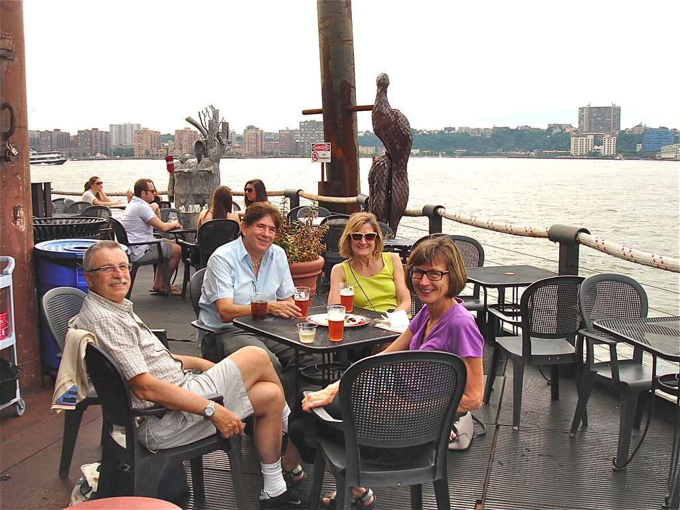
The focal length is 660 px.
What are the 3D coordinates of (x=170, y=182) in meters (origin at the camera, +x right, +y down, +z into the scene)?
(-3.62, -1.55, 14.12)

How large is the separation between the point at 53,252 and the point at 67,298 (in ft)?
3.33

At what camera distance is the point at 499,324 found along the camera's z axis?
17.0ft

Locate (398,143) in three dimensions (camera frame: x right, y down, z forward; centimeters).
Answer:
(68, -131, 772)

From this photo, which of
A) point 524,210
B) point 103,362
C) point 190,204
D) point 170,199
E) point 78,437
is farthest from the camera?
point 524,210

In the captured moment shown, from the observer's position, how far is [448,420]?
7.48 feet

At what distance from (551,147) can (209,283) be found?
40099 mm

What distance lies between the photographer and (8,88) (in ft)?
12.7

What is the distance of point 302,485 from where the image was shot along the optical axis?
2955 mm

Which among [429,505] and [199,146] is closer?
[429,505]

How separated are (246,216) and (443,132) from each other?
32.5 m

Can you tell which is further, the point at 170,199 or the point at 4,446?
the point at 170,199

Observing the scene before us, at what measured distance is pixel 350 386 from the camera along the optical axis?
2.15m

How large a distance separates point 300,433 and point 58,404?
1088 mm

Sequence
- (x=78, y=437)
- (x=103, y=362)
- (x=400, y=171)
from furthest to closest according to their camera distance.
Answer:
(x=400, y=171) > (x=78, y=437) > (x=103, y=362)

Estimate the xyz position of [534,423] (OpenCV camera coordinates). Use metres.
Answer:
(1.11, 0.96, 3.77)

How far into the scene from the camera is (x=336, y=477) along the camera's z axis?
7.59 ft

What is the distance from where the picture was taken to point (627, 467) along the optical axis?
3.22 m

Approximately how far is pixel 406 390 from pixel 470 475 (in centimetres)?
120

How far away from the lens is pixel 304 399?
8.47 feet

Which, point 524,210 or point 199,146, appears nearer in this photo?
point 199,146

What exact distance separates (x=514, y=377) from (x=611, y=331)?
2.52ft

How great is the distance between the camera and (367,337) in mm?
3148
